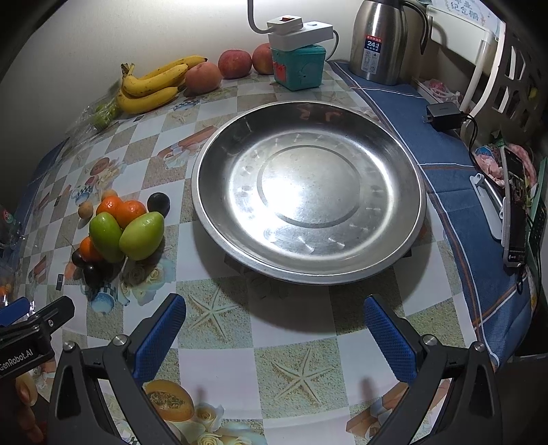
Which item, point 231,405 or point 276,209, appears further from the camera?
point 276,209

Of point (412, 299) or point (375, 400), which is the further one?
point (412, 299)

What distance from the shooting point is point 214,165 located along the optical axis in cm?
20.9

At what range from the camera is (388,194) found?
20.1cm

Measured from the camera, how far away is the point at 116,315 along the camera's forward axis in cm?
16.2

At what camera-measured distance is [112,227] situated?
0.544 ft

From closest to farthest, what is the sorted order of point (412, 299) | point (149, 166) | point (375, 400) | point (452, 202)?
point (375, 400), point (412, 299), point (452, 202), point (149, 166)

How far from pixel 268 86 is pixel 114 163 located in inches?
12.10

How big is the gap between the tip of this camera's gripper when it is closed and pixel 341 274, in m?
0.048

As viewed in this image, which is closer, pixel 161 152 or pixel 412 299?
pixel 412 299

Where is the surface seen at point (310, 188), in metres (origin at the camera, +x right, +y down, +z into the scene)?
(0.039, -0.050, 0.213)

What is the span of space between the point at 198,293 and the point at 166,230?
78 millimetres

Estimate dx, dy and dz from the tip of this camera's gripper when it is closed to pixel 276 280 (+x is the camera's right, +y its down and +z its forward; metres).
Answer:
(0.002, 0.001, 0.044)

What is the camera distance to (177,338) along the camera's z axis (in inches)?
6.03

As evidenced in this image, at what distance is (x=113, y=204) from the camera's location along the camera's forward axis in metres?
0.189

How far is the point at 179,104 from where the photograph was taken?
31.6 centimetres

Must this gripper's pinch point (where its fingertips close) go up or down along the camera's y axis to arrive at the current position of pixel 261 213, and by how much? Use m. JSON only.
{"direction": "up", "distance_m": 0.058}

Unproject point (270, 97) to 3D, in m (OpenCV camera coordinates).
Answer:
(-0.005, -0.235, 0.300)

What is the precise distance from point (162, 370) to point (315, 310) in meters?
0.147

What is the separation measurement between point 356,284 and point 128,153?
37.2 cm

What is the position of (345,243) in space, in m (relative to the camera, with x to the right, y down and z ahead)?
(0.066, 0.007, 0.183)

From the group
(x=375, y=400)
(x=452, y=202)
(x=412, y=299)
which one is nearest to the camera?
(x=375, y=400)

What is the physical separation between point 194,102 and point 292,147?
0.767 ft

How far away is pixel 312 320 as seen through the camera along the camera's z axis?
157 mm

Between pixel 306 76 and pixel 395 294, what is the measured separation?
1.169 ft

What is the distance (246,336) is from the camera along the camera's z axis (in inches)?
6.06

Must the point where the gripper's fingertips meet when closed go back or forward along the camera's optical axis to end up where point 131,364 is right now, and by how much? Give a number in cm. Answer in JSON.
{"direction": "back", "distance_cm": 7.5}
